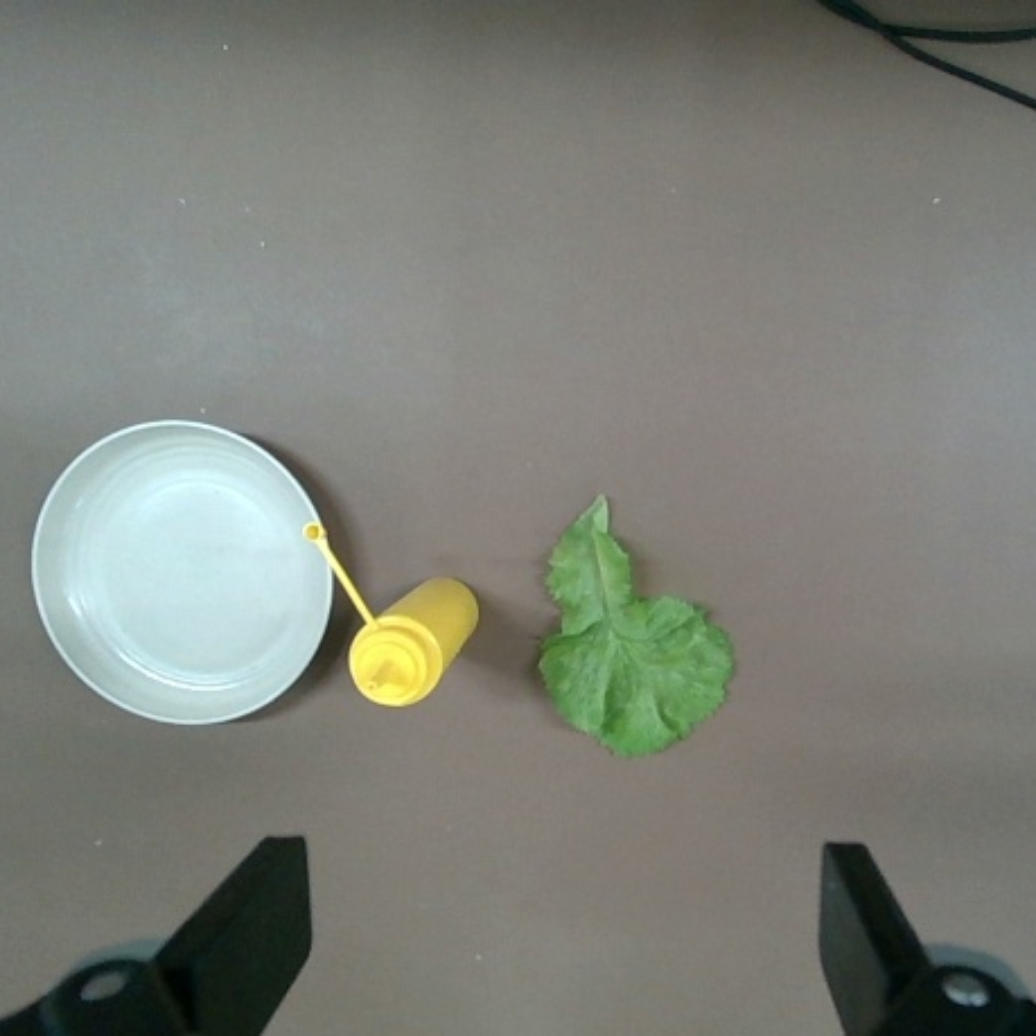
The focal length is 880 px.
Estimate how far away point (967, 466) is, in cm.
55.7
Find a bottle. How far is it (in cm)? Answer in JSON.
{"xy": [409, 644], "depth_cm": 43.0}
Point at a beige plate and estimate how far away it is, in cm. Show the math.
Location: (181, 572)
Edge pixels: (140, 426), (219, 720)
Span in pixels = sqrt((219 - 140)^2 + (720 - 426)^2) = 304 px
True span: about 19.6 cm
Depth = focal length * true span / span in pixels = 880 * 19.6 / 304 = 56.7 cm
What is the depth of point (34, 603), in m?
0.584
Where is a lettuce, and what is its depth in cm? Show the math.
Location: (633, 644)
Edge pixels: (546, 565), (690, 728)
Span in pixels = sqrt((690 - 546)^2 + (728 - 565)^2) = 217 px
True span: about 14.1 cm
Depth = focal length * true span / span in pixels = 880 * 14.1 / 217 = 57.2 cm
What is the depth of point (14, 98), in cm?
55.2
